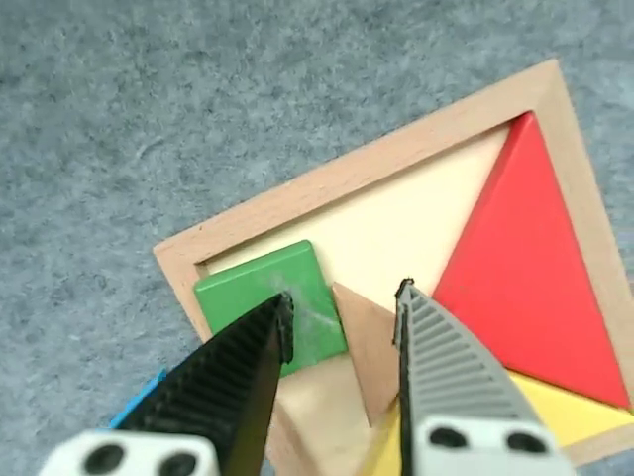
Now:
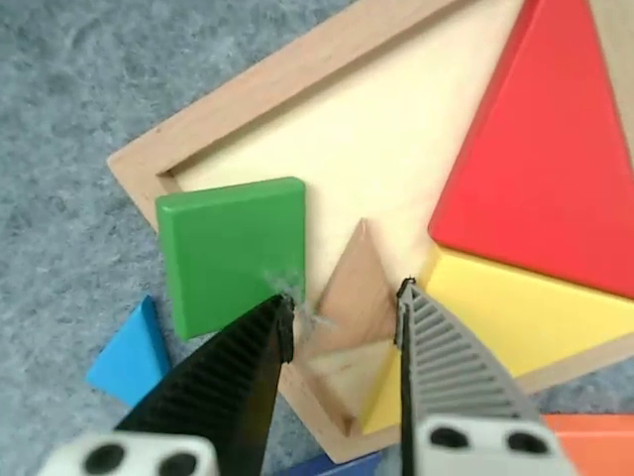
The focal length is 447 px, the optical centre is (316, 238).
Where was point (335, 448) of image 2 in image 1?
out of view
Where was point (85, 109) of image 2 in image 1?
[140, 206]
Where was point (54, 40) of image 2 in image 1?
[127, 151]
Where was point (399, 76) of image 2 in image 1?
[399, 200]
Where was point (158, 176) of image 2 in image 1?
[194, 264]
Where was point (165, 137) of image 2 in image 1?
[205, 233]
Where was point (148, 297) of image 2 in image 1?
[164, 370]
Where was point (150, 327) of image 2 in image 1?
hidden
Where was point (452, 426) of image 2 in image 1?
on the gripper
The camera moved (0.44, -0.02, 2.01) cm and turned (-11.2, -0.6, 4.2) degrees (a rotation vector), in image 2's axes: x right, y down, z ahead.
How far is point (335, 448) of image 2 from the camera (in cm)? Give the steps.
Same point in image 1: out of view, so can't triangulate
Depth by eye ~ 14.8 cm
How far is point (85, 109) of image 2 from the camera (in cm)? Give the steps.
Same point in image 1: (140, 206)
Lens distortion: small
With the camera's turn undone = (140, 206) rotated by (11.2, 0.6, -4.2) degrees = (135, 130)
Shift in x = 135 - 85 = 50 px
Pixels from centre = 135 - 316 = -181 px
Depth = (focal length * move right - pixels from centre * move ahead) / shift = (447 * 0.44 - (-181) * 2.01) / 50 = (196.68 - (-363.81)) / 50 = 560.49 / 50 = 11.2 cm
